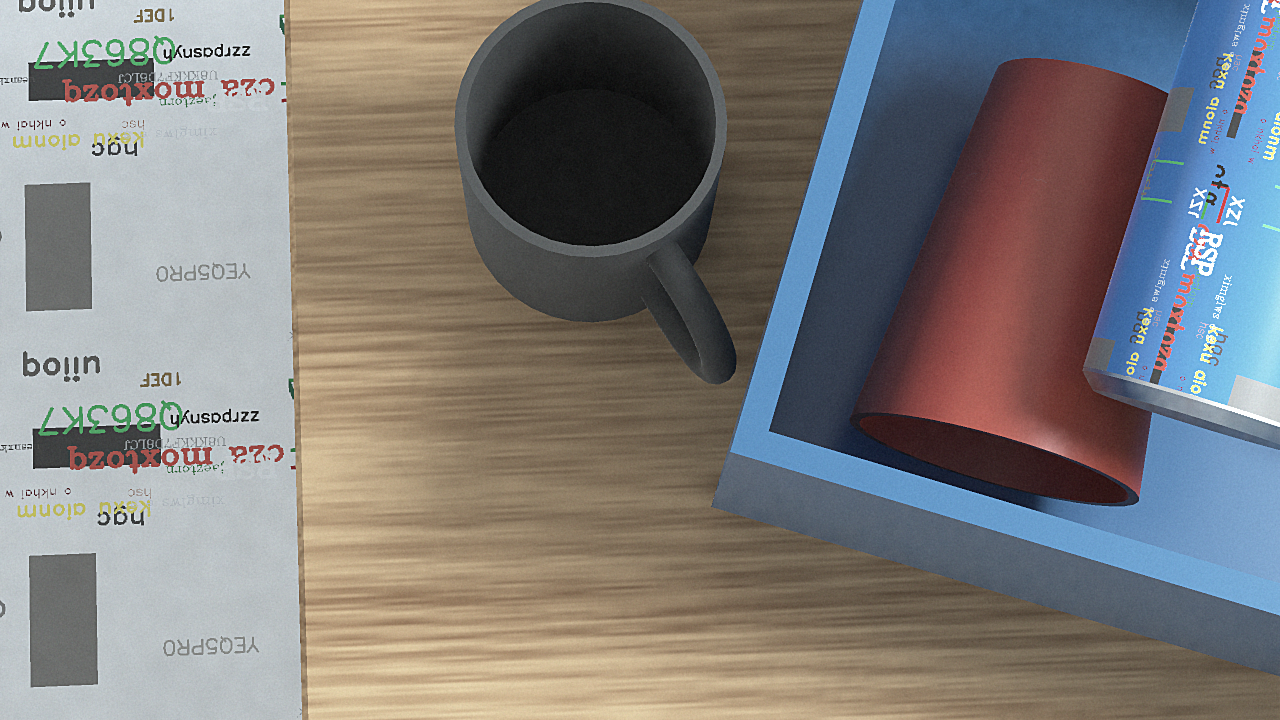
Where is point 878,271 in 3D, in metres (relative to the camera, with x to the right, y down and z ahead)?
(0.071, -0.026, 0.950)

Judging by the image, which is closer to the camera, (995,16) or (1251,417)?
(1251,417)

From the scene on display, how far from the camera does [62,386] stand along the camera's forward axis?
5.498ft

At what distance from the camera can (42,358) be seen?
1678mm

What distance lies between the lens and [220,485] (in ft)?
5.476

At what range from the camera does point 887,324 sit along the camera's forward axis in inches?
37.30

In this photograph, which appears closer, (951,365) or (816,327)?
(951,365)

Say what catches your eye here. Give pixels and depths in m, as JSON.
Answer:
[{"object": "cup", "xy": [1022, 293], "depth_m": 0.870}]

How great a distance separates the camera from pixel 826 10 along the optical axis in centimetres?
96.6

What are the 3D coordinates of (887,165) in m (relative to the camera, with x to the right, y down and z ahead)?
(0.074, -0.058, 0.955)

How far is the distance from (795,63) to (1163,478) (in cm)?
16.6

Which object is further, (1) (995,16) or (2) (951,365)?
(1) (995,16)

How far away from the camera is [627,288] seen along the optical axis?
2.967ft

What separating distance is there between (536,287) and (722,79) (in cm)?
9.7

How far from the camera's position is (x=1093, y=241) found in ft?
2.870

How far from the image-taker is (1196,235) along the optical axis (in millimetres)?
819

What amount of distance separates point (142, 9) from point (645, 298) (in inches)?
33.39

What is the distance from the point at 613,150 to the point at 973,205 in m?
0.122
